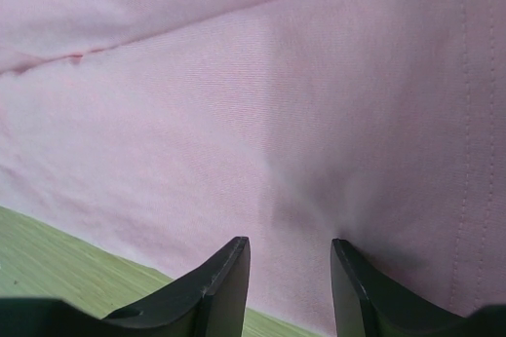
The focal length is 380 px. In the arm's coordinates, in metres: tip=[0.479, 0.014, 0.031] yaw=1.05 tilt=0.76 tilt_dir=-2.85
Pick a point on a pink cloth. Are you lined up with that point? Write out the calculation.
Pink cloth: pixel (411, 113)
Going straight down, the gripper lands at: (307, 233)
Gap right in the image ~ 0.039 m
Gap up in the image ~ 0.054 m
Image right, in the arm's axes = (cos(yaw), sin(yaw)) = (cos(1.05), sin(1.05)) = (0.498, 0.867)
Image up, in the arm's axes = (-sin(yaw), cos(yaw)) = (-0.867, 0.498)
Move = gap right * image right + gap up * image up = 0.039 * (0.498, 0.867) + 0.054 * (-0.867, 0.498) = (-0.027, 0.061) m
Goal = tip + move = (0.479, 0.014) + (-0.027, 0.061) = (0.452, 0.075) m
Distance to move = sqrt((-0.027)**2 + 0.061**2) = 0.067 m
Lined up (within 0.02 m)? 0.067 >= 0.02, so no
